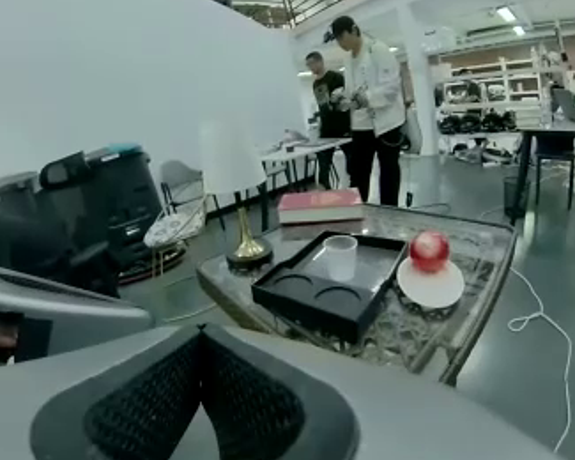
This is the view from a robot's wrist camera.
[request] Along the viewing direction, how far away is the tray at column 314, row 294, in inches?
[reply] The tray at column 314, row 294 sits about 20.4 in away.
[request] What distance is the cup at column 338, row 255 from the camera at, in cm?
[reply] 55.4 cm.
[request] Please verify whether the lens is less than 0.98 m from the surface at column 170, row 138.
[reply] no
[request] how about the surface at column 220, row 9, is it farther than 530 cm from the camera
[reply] no
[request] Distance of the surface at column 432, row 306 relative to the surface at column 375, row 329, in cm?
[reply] I'd say 10.3 cm.
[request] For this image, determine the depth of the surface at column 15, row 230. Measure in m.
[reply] 0.660 m, roughly.
